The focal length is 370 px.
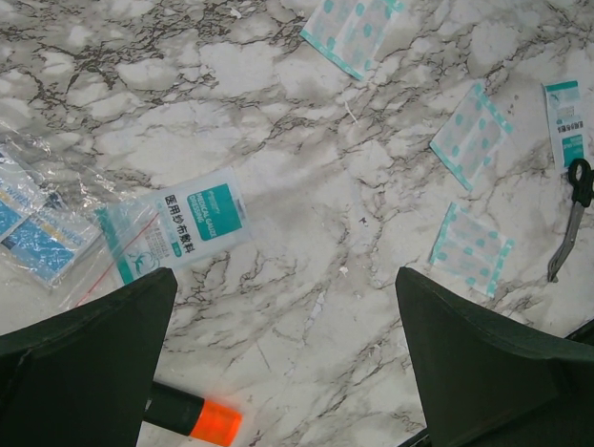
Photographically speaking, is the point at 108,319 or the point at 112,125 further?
the point at 112,125

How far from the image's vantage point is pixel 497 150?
38.1 cm

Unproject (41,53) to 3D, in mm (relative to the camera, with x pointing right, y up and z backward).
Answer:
(-169, 112, -248)

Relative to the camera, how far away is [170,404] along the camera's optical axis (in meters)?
0.26

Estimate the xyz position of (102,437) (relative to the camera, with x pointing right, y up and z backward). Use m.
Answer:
(-0.050, -0.055, -0.095)

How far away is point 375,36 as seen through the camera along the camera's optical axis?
1.091ft

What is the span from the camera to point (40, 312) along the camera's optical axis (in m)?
0.25

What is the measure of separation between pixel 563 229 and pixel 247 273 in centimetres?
36.4

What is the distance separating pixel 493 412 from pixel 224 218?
23.6 cm

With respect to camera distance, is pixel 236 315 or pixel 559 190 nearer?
pixel 236 315

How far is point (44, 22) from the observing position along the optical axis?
0.25m

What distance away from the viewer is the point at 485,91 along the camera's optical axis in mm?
375

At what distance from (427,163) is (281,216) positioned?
0.15 m

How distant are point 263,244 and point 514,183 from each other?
0.911 ft

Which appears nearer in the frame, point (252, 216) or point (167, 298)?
point (167, 298)

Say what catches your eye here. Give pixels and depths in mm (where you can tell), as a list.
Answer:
- gauze packet (198, 217): 279 mm
- clear bag (41, 224)

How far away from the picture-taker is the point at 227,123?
0.29m

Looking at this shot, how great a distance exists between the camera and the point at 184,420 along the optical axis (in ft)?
0.86
